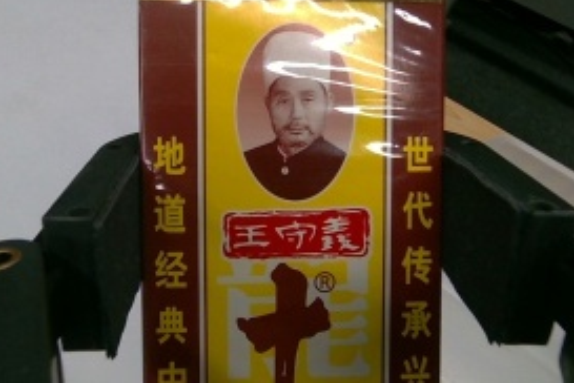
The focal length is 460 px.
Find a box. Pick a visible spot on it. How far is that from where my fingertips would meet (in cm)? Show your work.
Where the fingertips would meet: pixel (285, 156), depth ≈ 11.2 cm
Box: pixel (291, 59), depth ≈ 8.6 cm
Forward = object depth − fingertip depth = 8.6 − 11.2 = -2.6 cm
Right of the fingertips ≈ -0.1 cm
Down from the fingertips ≈ -2.0 cm
Straight-line distance = √(forward² + right² + down²) = √((-2.6)² + (-0.1)² + (-2.0)²) = 3.3 cm
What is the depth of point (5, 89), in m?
0.32
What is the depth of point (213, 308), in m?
0.09
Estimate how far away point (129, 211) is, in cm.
7.9
